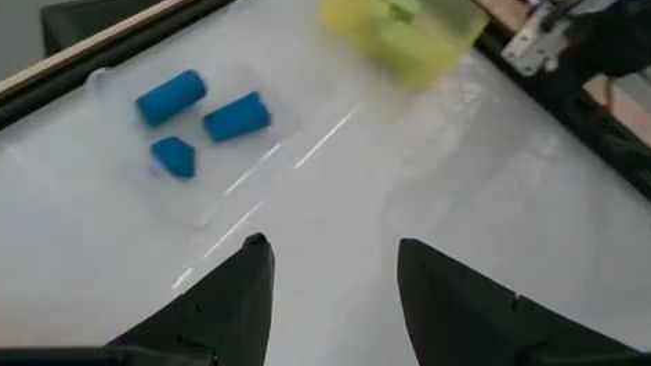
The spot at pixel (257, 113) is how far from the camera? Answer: 430 mm
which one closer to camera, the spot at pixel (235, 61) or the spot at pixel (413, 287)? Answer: the spot at pixel (413, 287)
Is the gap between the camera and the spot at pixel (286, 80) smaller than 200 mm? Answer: no
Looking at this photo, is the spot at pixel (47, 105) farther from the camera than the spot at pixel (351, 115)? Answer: no
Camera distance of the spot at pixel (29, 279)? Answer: 317 mm
